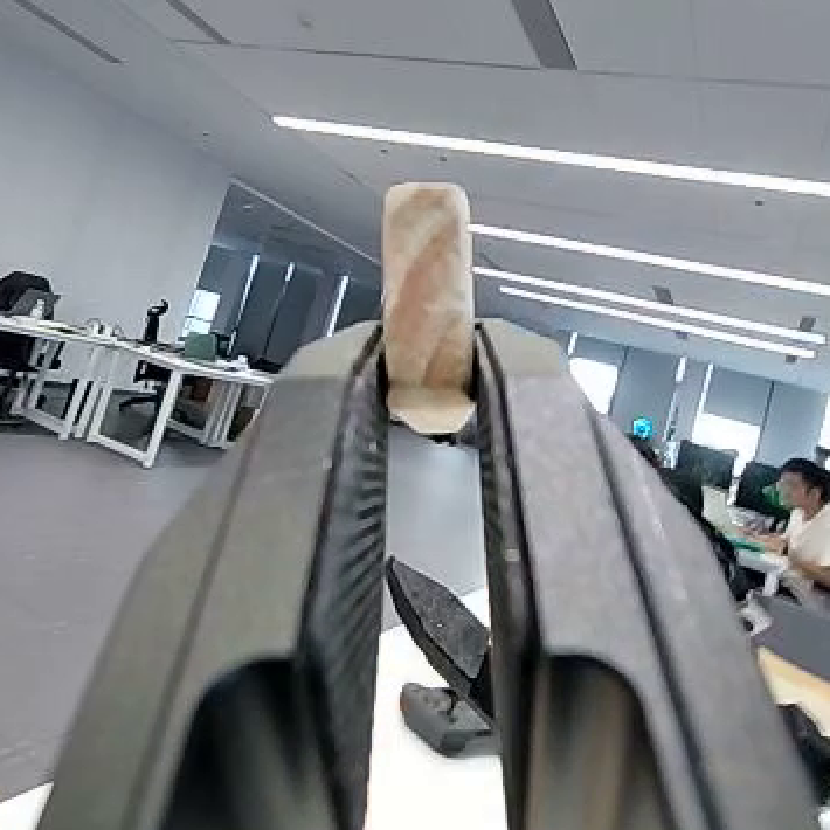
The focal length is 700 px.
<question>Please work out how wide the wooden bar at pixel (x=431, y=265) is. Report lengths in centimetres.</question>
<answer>1.2 cm</answer>
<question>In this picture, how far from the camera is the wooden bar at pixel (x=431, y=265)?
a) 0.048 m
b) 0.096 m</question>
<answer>b) 0.096 m</answer>
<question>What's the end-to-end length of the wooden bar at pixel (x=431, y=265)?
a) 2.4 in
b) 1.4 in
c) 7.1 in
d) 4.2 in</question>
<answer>b) 1.4 in</answer>
